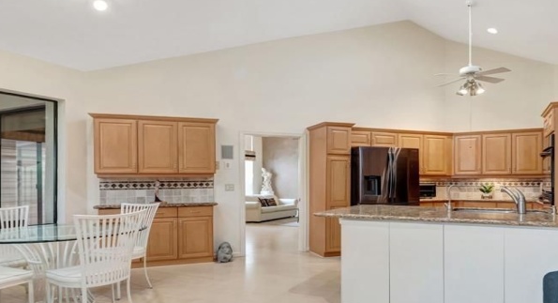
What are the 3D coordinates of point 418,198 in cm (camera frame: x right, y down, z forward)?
(225, 76, 596)

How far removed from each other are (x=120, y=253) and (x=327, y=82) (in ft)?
14.1

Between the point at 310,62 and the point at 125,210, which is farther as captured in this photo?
the point at 310,62

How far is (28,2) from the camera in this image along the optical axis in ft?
12.7

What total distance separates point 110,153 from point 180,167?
2.88ft

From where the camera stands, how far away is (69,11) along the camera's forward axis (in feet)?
13.6

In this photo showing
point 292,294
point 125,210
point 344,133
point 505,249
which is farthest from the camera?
point 344,133

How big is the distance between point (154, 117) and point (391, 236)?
12.0ft

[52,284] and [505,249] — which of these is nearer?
[505,249]

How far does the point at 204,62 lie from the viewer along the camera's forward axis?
6008mm

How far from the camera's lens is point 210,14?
16.0 feet

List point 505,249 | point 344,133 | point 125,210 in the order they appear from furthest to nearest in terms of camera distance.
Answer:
point 344,133 > point 125,210 > point 505,249

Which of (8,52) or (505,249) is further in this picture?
(8,52)

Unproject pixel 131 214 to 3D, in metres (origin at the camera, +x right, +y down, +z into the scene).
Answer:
(-1.19, 0.53, 3.28)

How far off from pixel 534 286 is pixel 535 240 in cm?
33

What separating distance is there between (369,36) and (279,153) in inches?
257

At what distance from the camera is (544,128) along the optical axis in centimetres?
535

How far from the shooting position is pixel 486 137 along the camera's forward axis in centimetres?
633

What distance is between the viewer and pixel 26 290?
435cm

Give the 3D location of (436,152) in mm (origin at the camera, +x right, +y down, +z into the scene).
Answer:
(2793, 21, 6589)

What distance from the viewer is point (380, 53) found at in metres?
6.71

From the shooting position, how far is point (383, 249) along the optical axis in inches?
123

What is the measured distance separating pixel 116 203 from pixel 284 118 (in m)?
2.73
